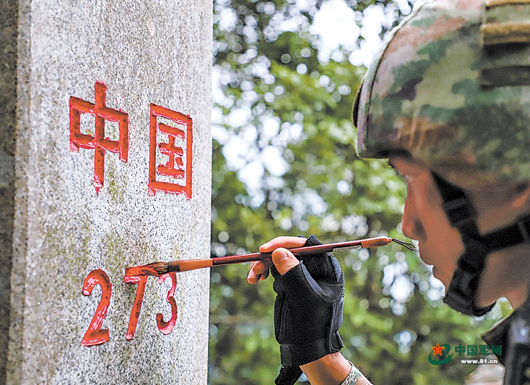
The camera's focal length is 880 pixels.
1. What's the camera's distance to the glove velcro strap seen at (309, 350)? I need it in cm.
roughly 83.5 cm
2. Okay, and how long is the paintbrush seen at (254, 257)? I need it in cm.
roughly 27.4 cm
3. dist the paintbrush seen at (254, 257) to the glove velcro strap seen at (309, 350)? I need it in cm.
roughly 10.2 cm
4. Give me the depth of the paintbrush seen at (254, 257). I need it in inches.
roughly 32.9 in
